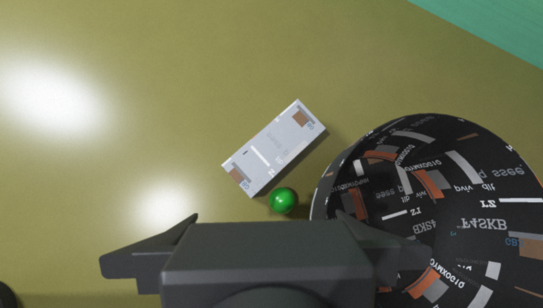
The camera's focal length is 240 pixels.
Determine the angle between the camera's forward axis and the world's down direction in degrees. ~12 degrees
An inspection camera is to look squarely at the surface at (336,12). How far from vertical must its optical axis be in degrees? ~0 degrees
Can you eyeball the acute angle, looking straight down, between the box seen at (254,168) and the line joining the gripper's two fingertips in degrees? ~42 degrees
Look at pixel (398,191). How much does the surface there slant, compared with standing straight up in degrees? ~90 degrees
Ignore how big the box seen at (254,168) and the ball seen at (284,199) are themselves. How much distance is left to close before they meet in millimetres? ~14 mm
